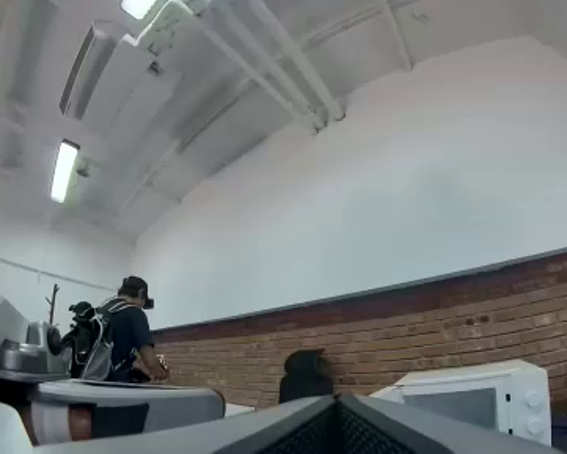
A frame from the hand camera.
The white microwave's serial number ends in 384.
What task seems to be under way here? I can't tell what the task is from this view, as no object is visibly being handled by my gripper.
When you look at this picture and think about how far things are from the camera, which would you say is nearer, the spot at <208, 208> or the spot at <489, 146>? The spot at <489, 146>
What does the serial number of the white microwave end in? It ends in 384.
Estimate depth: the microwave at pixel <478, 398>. 48.9 centimetres
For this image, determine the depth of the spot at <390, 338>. 102.8 centimetres
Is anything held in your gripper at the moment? No, I can't see anything held in my gripper.
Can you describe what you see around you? I see a room with a tall white wall above a band of brick, and a sloped ceiling with pipes and fluorescent lights. A person in a dark top with a backpack and something dark on their head stands at the left. A white microwave is at the lower right, and my dark gripper is along the bottom edge.
